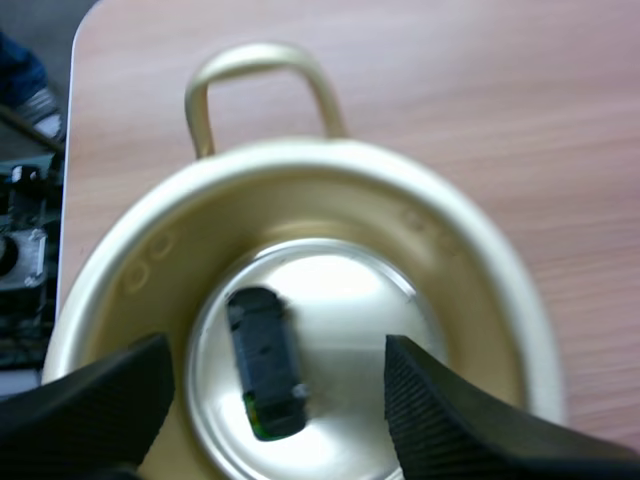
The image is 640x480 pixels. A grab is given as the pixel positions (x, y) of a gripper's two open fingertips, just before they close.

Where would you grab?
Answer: [[223, 371], [320, 341]]

